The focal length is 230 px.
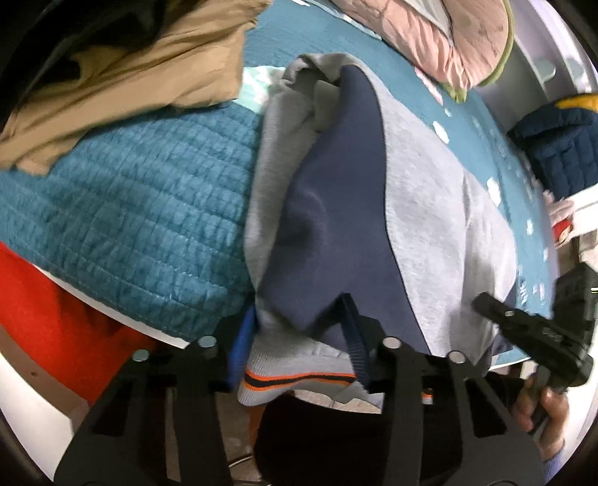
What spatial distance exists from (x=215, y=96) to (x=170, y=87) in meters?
0.031

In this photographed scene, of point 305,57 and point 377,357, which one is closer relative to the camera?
point 377,357

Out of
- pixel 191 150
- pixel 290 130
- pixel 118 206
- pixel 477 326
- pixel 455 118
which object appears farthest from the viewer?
pixel 455 118

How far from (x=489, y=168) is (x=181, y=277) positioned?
613 millimetres

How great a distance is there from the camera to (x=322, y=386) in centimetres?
12.7

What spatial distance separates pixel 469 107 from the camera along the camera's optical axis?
494 millimetres

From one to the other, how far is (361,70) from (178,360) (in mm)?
182

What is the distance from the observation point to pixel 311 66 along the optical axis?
143 millimetres

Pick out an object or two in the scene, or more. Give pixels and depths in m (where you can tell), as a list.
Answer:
- teal quilted bed cover (123, 209): 0.096 m
- tan garment (130, 75)
- grey sweatshirt (430, 209): 0.151 m

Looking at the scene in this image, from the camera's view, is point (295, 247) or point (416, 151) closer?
point (295, 247)

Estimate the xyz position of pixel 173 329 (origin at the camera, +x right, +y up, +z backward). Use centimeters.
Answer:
(-6.6, -4.6, -10.0)

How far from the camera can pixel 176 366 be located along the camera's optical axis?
5.8 cm

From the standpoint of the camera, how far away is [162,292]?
101mm

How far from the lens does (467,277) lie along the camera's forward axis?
0.192 metres

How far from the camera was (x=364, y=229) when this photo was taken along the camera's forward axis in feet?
0.404

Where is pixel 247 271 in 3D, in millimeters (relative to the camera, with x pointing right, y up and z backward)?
(-27, -16, -119)

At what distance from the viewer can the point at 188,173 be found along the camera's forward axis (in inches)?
4.55

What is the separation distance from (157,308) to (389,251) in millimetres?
136
